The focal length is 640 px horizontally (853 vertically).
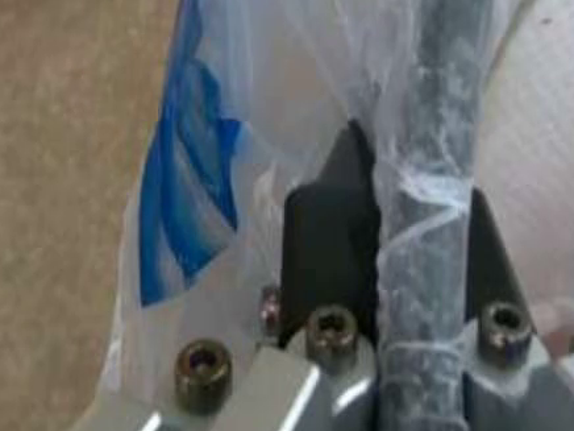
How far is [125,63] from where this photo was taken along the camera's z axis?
1.619 ft

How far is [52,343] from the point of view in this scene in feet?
1.300

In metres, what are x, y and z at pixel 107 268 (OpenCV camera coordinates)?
(-0.115, 0.025, 0.422)

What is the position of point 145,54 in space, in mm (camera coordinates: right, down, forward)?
(-109, -94, 500)

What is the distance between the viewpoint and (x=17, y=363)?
15.27 inches

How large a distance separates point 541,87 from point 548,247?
0.038 metres

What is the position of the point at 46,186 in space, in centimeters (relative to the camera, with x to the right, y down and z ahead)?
(-16.1, -1.5, 44.0)

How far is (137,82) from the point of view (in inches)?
19.17

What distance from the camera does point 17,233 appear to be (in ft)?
1.388

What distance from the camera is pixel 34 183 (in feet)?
1.443

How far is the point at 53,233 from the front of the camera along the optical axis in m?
0.426

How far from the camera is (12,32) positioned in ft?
1.617

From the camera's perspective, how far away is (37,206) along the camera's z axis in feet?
1.421
